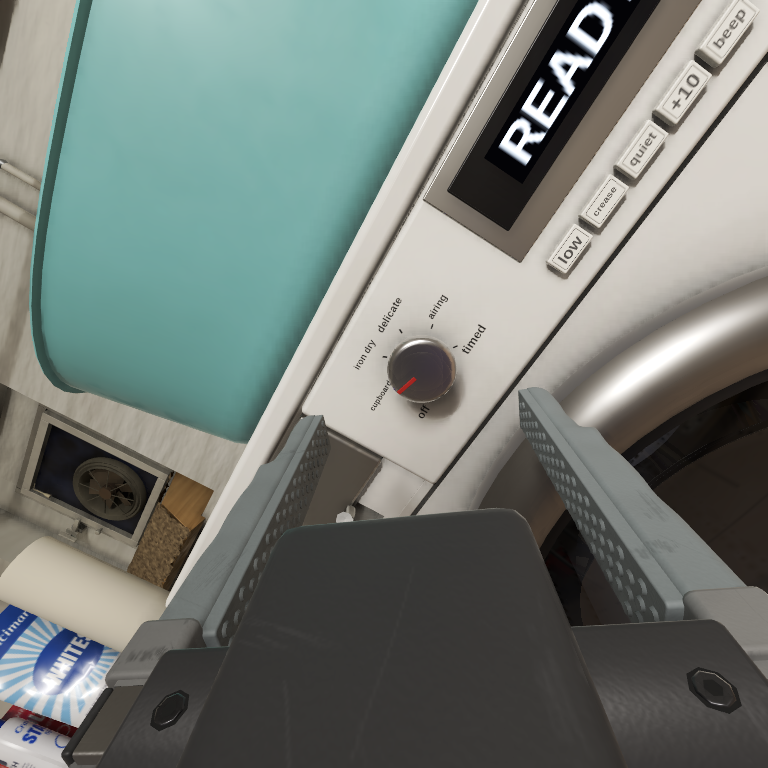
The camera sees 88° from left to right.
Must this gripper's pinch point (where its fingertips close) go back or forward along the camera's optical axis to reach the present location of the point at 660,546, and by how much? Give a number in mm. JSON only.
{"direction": "back", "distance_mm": 91}

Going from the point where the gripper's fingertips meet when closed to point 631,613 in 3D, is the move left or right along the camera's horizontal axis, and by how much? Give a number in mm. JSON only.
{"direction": "right", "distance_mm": 35}

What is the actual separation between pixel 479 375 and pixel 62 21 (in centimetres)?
111.6

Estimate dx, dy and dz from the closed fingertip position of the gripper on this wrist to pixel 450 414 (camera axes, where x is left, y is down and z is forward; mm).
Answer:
(-28, 5, 90)

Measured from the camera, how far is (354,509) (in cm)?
28.3

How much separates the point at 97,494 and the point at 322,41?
5.242ft

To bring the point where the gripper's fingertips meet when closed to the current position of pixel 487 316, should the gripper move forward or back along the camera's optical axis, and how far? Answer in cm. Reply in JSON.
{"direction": "forward", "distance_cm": 6.6}

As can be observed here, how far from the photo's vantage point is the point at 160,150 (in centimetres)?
28.1

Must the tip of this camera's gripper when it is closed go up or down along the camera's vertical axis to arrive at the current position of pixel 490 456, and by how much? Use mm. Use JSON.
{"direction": "down", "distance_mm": 34}

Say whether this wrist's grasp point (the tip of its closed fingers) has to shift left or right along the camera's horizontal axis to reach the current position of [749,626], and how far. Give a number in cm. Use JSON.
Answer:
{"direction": "right", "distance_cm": 3.9}

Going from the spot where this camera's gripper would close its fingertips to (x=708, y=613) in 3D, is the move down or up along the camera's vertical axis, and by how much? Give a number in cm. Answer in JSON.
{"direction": "down", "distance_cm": 2.1}

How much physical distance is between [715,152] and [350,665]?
278mm

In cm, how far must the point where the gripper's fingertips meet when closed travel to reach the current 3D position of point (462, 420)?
9.8

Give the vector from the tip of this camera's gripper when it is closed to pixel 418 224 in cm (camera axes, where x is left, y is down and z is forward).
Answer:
(-0.4, -10.3, 5.1)

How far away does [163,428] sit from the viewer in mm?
1083

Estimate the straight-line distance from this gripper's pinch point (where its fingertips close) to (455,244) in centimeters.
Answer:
11.0

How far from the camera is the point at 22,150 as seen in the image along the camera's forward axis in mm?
861

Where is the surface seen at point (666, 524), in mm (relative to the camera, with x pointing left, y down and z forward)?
(-58, 29, 81)

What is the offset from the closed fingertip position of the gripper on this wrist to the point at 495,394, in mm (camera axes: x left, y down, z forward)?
(-55, -9, 83)

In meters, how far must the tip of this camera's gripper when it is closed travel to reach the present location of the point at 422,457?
0.109
